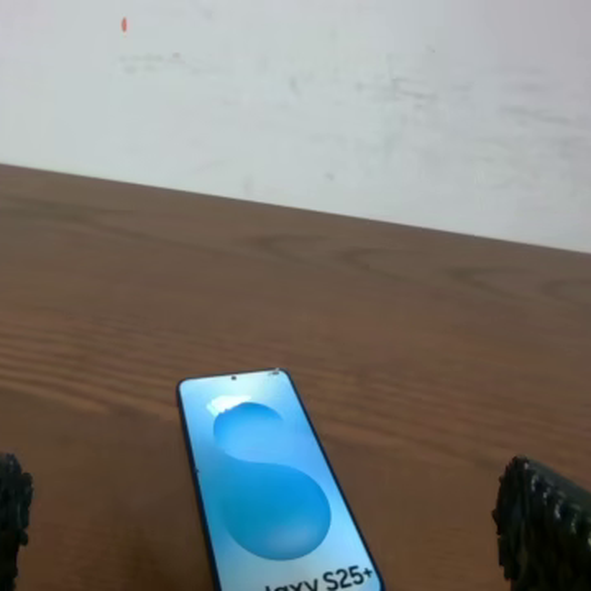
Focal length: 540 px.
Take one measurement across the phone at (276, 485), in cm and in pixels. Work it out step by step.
Physical span ≈ 7.3 cm
Edges: (199, 502), (332, 474)
Span in pixels = √((332 - 199)² + (502 - 474)²) = 136 px
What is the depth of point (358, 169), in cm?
58.9
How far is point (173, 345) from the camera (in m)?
0.382
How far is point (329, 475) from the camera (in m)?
0.289
